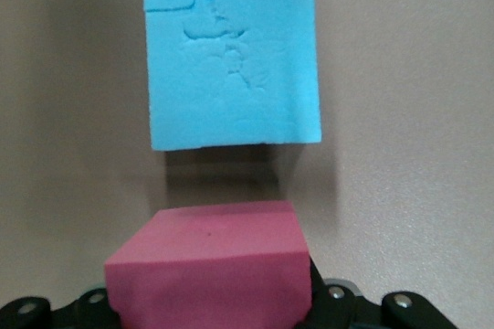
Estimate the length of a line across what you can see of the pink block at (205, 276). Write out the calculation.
True span ≈ 5.7 cm
Endpoints: (106, 281), (309, 271)
Span in pixels = sqrt((309 - 106)^2 + (281 - 271)^2) = 203 px
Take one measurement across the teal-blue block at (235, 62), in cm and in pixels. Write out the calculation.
True span ≈ 5.9 cm
Endpoints: (148, 68), (315, 58)
Span in pixels = sqrt((315 - 148)^2 + (68 - 58)^2) = 167 px
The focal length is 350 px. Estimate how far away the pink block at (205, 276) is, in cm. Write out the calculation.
Distance = focal length * true span / span in pixels = 350 * 5.7 / 203 = 9.8 cm
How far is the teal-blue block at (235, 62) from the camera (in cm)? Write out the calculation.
Distance = focal length * true span / span in pixels = 350 * 5.9 / 167 = 12.4 cm
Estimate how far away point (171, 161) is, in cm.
18.8
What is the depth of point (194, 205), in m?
0.187
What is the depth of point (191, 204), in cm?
18.7
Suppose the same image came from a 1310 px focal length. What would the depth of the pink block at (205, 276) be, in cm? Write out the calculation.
Distance = focal length * true span / span in pixels = 1310 * 5.7 / 203 = 36.8 cm
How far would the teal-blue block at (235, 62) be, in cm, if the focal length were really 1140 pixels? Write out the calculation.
Distance = focal length * true span / span in pixels = 1140 * 5.9 / 167 = 40.3 cm
